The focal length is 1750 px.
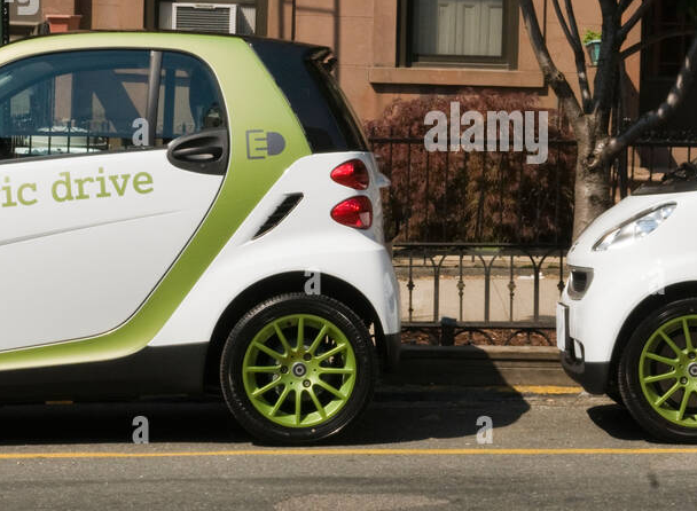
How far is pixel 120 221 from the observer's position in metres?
7.98

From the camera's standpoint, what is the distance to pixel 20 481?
750cm

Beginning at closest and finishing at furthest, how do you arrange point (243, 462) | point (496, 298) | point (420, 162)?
point (243, 462)
point (496, 298)
point (420, 162)

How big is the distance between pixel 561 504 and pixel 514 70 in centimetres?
978

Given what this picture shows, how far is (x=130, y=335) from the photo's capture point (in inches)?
316

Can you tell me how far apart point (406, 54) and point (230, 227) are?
875 centimetres

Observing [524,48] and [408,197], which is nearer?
[408,197]

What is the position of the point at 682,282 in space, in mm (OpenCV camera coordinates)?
(1534, 126, 7954)

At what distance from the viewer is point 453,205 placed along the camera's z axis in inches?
554

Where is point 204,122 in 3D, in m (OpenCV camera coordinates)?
(-0.66, -0.61, 8.08)

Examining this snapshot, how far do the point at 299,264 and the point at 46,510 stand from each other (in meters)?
1.70

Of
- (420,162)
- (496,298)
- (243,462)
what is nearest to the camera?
(243,462)

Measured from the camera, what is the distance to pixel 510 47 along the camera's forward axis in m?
16.5

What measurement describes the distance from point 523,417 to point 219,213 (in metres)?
2.11

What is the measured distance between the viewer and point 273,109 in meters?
8.10

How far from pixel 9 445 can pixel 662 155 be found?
851 centimetres

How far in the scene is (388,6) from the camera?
16301 millimetres

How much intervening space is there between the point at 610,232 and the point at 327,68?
1.61 meters

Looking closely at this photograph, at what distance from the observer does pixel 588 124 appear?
11.0 m

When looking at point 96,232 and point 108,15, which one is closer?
point 96,232

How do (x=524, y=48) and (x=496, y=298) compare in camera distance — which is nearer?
(x=496, y=298)

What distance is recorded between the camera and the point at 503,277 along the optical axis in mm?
12327

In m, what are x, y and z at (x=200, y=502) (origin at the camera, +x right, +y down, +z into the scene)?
(-0.58, 0.98, 7.03)
